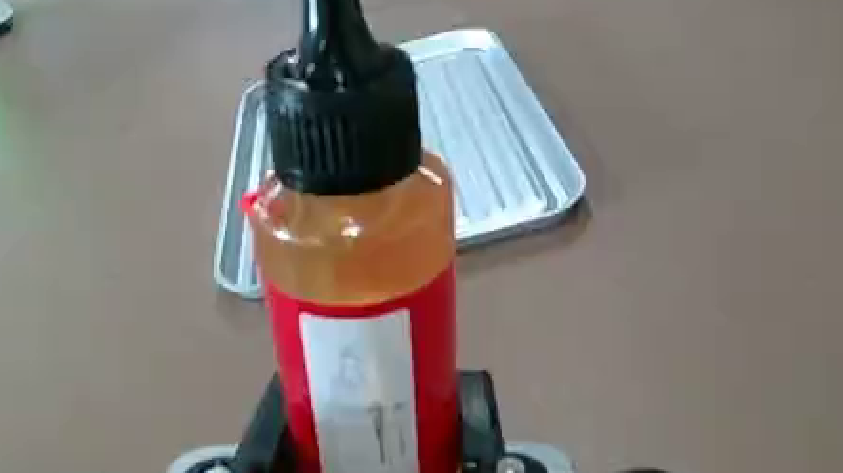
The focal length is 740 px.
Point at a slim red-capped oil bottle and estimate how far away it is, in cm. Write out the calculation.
Pixel: (351, 214)
Edges: (255, 230), (453, 221)
Size in pixels = √((453 - 255)² + (230 - 221)²) = 198 px
Physical size ≈ 3.0 cm
Depth = focal length · physical size / size in pixels = 740 · 3.0 / 198 = 11.2 cm
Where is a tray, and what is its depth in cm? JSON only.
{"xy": [515, 172], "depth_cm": 41.4}
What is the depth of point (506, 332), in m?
0.321
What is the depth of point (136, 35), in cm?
78.7
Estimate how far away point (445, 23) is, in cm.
63.9
